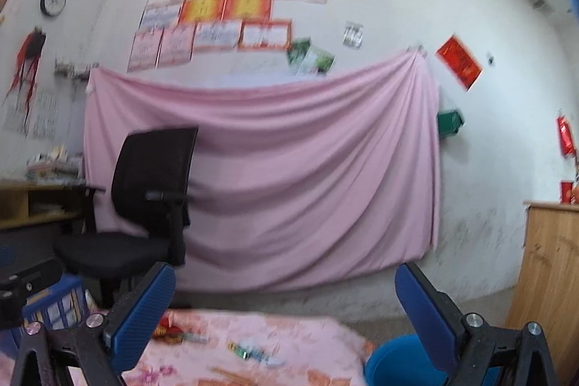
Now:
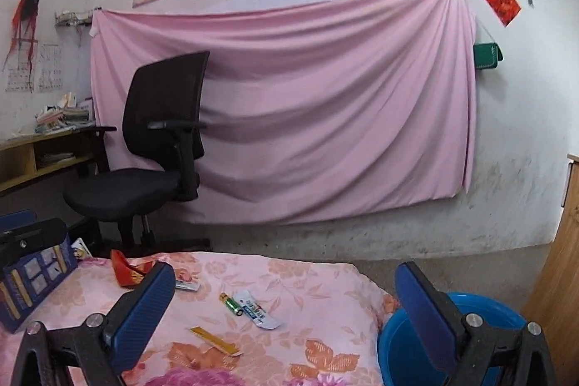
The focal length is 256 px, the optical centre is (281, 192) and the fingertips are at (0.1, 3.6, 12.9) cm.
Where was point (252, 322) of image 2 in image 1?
[259, 363]
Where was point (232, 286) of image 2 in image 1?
[238, 337]
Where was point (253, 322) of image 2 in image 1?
[260, 362]
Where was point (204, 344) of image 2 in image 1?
[225, 379]
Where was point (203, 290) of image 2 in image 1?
[212, 341]
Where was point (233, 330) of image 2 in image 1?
[246, 368]
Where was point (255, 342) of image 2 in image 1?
[266, 375]
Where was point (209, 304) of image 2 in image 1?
[220, 351]
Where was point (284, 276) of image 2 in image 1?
[280, 328]
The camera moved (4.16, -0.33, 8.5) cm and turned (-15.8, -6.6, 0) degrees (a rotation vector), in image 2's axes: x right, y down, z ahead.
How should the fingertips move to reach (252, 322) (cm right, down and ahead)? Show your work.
Match in image 1: (259, 363)
Lens distortion: too large to triangulate
Depth ≈ 26.8 cm
Right of the camera ≈ -3.4 cm
Down from the camera ≈ 15.1 cm
Offset = (right, down, depth) − fingertips = (-3.4, 15.1, 26.8) − (0.1, 3.6, 12.9) = (-3.5, 11.5, 13.9) cm
Between the fingers? no
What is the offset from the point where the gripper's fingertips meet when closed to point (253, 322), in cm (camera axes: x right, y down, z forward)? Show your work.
Match in image 1: (260, 362)
Lens distortion: too large to triangulate
Depth ≈ 26.8 cm
Right of the camera ≈ -3.3 cm
Down from the camera ≈ 15.1 cm
Offset = (right, down, depth) − fingertips = (-3.3, 15.1, 26.8) − (0.1, 3.6, 12.9) = (-3.4, 11.5, 13.9) cm
Between the fingers? no
